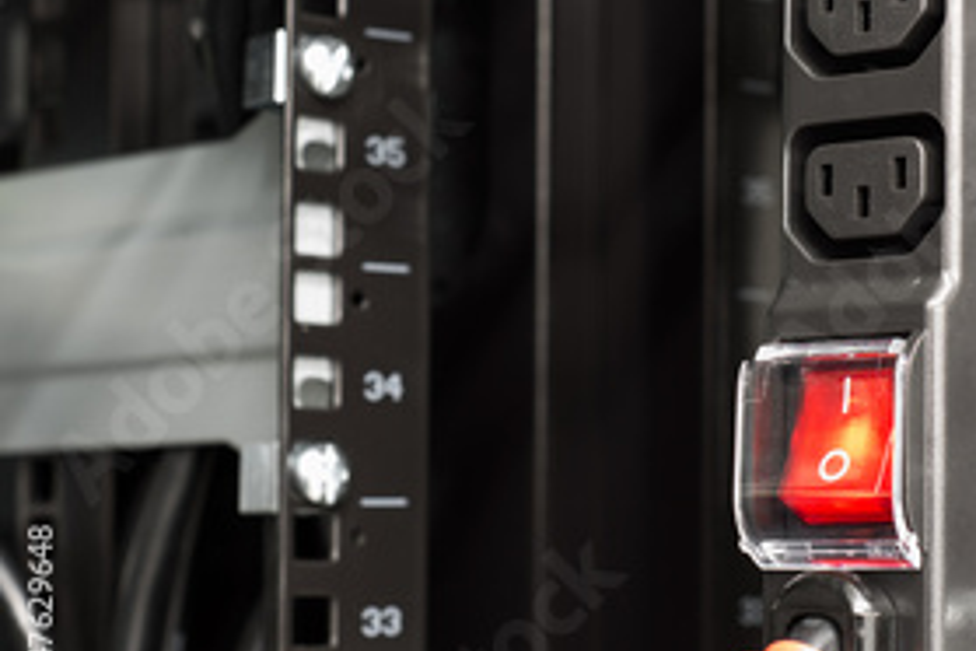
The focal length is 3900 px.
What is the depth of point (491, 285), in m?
0.910
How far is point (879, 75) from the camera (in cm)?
70.3
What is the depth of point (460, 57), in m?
0.927
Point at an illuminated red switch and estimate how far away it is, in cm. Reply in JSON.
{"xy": [844, 446], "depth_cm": 68.6}
